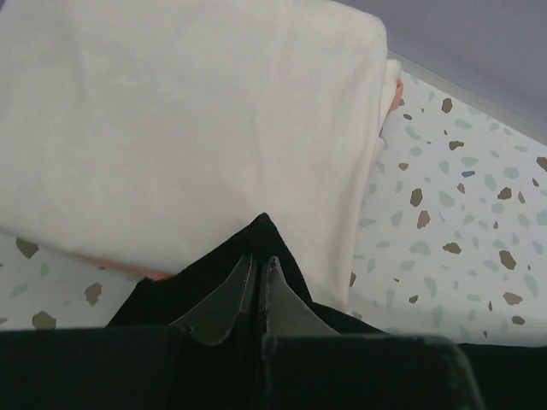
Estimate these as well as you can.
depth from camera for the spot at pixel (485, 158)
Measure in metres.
0.359 m
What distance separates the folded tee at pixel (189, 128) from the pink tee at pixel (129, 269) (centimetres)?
9.9 cm
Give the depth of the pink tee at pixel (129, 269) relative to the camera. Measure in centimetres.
21.3 cm
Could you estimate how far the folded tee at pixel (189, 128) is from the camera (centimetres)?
21.7 cm
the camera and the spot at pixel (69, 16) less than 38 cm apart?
yes
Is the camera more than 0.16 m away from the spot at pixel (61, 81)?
yes
